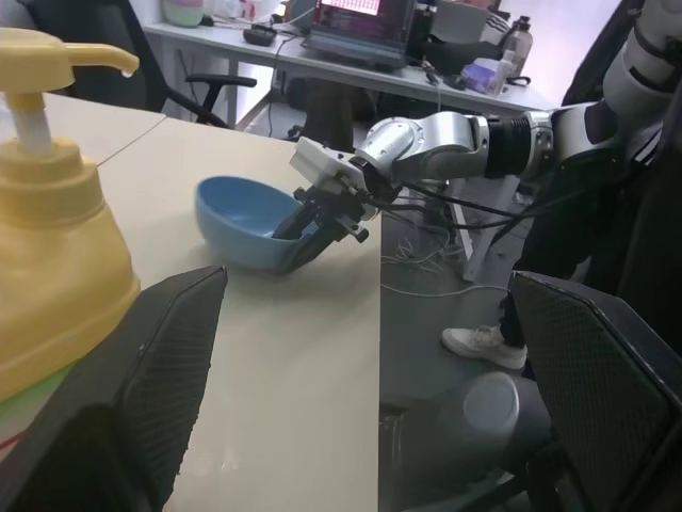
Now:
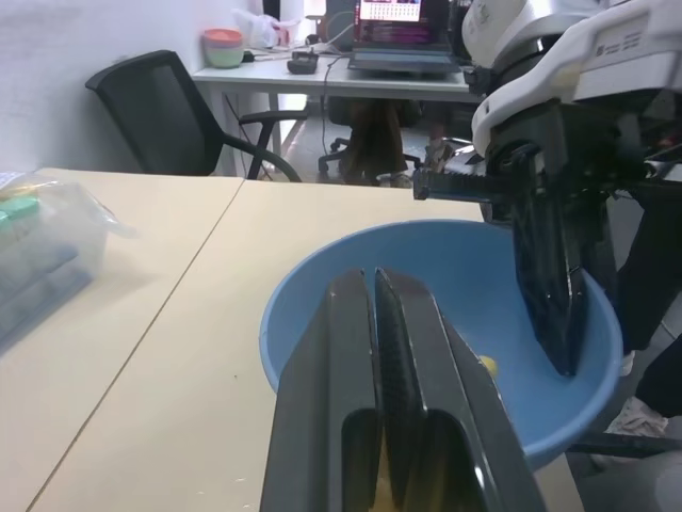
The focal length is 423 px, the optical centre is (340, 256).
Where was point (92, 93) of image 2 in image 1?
[23, 8]
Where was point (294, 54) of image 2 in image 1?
[253, 26]
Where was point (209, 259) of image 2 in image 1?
[110, 171]
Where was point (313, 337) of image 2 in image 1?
on the gripper
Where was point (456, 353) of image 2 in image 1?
on the gripper
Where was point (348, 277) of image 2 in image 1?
on the gripper
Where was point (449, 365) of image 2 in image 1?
on the gripper
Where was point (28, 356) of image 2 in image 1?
out of view
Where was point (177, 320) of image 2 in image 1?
hidden
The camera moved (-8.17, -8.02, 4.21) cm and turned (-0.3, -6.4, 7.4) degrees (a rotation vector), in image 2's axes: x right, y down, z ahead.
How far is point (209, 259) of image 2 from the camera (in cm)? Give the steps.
Match in image 1: (110, 171)
Lens distortion: small
With the camera's turn undone = (110, 171) rotated by (0.3, 6.4, -7.4) degrees = (159, 199)
Disparity in y = 199 − 259 = -60 px
Pixels from centre = 199 − 256 = -57 px
Depth = (focal length × move down − pixels from centre × move ahead) / disparity = (423 × (-8.02) − (-57) × 4.21) / (-60) = (-3392.46 − (-239.97)) / (-60) = -3152.49 / (-60) = 52.5 cm
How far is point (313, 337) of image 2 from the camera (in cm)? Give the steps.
Match in image 1: it moves with the camera, so can't triangulate
Depth ≈ 6.9 cm
